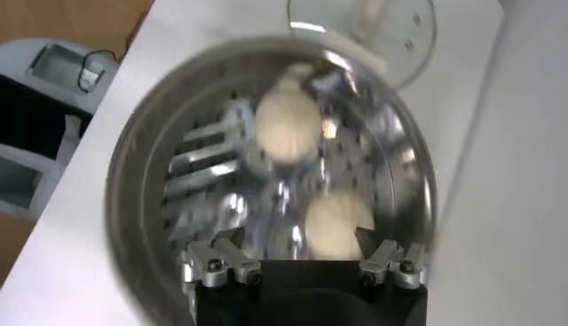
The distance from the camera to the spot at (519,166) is 418mm.
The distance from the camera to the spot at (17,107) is 720mm.
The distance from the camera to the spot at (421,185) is 289mm.
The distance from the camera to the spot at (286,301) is 134mm.
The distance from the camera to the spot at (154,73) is 466mm.
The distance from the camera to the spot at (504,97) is 504mm.
